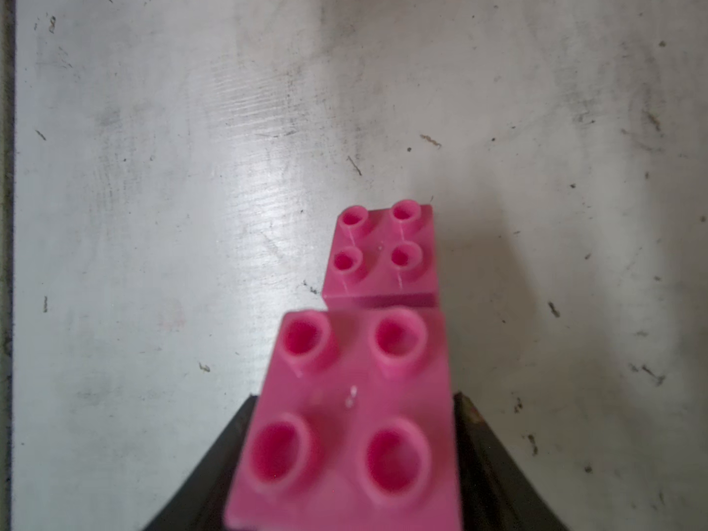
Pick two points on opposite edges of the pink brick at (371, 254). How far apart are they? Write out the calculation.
Physical size ~ 2.8 cm
Edges: (329, 255), (435, 253)
Size in pixels = sqrt((435 - 329)**2 + (255 - 253)**2) = 106 px
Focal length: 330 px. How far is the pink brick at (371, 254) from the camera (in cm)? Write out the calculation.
Distance = focal length * physical size / size in pixels = 330 * 2.8 / 106 = 8.7 cm
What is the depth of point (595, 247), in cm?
13.4
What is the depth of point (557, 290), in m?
0.14
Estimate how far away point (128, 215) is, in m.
0.18
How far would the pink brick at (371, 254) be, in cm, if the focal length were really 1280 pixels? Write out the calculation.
Distance = focal length * physical size / size in pixels = 1280 * 2.8 / 106 = 33.8 cm
